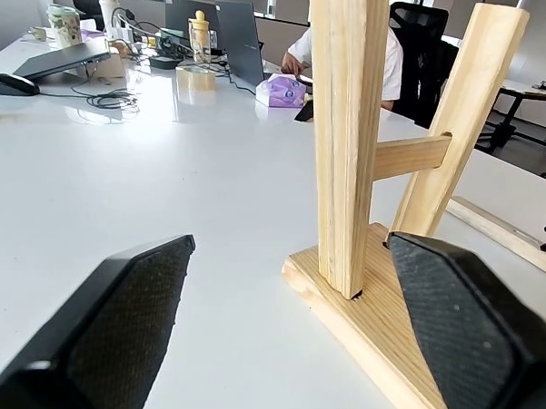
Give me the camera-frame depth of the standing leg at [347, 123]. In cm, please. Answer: 15.2 centimetres.
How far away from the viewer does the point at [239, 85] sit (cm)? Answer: 103.3 centimetres.
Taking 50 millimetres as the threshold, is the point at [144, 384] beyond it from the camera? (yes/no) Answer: Yes.
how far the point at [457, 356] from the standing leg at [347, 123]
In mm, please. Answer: 122 millimetres.
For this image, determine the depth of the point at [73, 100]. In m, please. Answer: 0.666 metres.
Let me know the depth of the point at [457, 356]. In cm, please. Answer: 5.8 centimetres.
